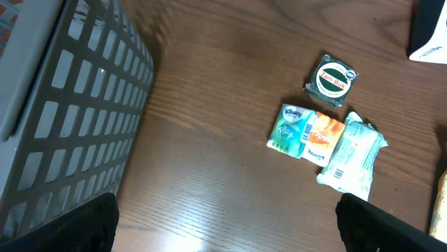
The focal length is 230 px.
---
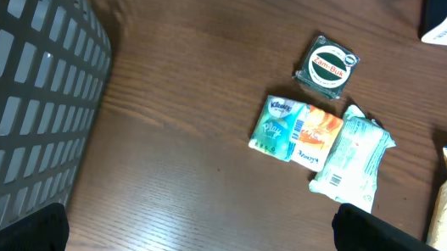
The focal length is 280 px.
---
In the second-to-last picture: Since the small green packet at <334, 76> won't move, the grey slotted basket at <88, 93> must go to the right in the image to meet it.
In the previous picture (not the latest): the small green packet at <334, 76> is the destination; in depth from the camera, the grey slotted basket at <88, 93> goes farther
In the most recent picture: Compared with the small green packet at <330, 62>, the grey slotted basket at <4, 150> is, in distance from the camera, closer.
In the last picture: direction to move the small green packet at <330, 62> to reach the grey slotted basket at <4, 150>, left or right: left
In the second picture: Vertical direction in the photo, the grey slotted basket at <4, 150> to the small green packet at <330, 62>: up.
